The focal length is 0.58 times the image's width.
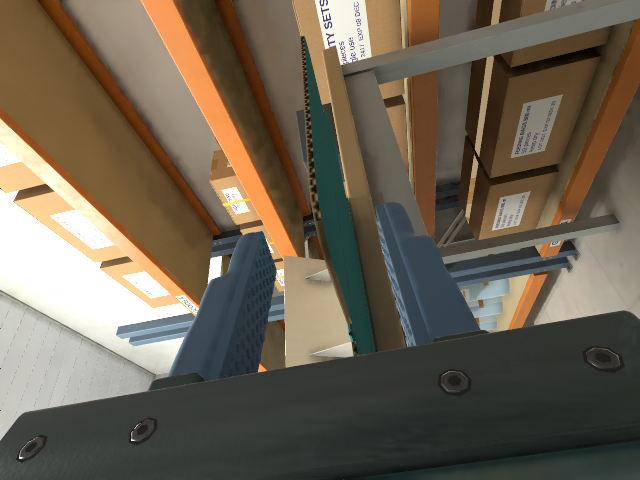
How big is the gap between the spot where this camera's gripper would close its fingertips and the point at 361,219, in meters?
0.328

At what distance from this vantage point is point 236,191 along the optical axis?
1.133m

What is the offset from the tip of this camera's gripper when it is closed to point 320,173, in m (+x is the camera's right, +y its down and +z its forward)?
(-0.001, -0.030, 0.022)

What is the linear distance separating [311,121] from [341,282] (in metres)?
0.079

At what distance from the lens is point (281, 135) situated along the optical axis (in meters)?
1.515

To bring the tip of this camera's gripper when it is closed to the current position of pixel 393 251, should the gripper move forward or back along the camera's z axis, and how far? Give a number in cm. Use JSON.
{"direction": "back", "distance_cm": 3.8}

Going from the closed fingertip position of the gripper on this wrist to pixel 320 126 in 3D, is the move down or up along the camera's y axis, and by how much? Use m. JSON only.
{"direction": "up", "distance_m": 0.073}

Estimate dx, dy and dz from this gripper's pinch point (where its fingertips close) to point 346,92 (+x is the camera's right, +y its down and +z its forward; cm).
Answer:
(4.4, -25.2, 49.6)

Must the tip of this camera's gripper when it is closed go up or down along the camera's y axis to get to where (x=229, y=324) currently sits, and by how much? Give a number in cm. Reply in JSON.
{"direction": "down", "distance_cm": 2.3}

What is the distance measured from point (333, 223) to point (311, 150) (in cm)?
4.1

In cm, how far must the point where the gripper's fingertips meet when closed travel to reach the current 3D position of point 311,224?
176.3

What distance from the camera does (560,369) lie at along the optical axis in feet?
0.177

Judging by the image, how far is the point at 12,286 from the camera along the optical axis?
2.227 metres

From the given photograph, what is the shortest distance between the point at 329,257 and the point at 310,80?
14.0 cm

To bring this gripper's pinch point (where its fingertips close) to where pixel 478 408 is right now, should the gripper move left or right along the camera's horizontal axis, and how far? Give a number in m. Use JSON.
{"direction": "right", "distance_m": 0.020}

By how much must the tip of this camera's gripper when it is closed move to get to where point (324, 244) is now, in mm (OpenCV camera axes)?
(0, 2, -8)

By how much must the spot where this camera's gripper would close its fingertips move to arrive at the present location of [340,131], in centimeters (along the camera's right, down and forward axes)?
(3.0, -16.8, 43.5)

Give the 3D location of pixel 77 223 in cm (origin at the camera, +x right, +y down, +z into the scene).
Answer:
(-79.2, -5.4, 123.9)

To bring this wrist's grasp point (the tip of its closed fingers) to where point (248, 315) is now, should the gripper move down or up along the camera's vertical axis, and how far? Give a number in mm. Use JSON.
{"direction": "down", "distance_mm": 23}

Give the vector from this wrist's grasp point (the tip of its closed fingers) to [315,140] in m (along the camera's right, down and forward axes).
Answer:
(-0.004, -0.048, 0.032)
